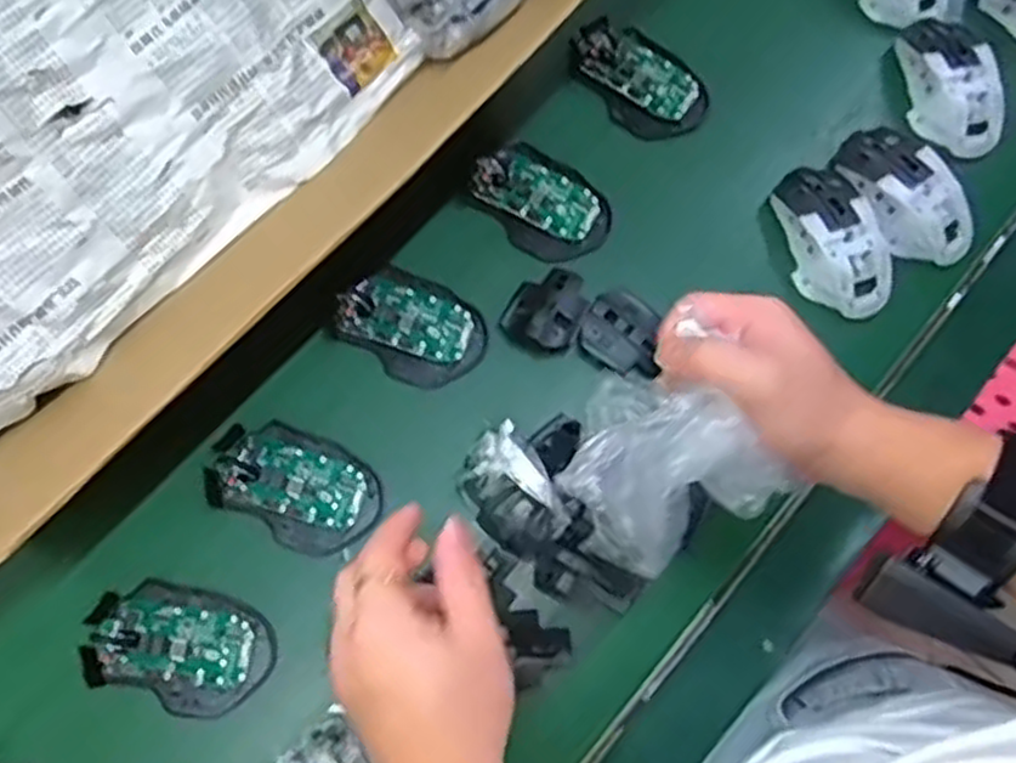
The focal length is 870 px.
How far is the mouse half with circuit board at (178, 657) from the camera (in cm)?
54.7
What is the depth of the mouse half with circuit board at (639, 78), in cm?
68.2
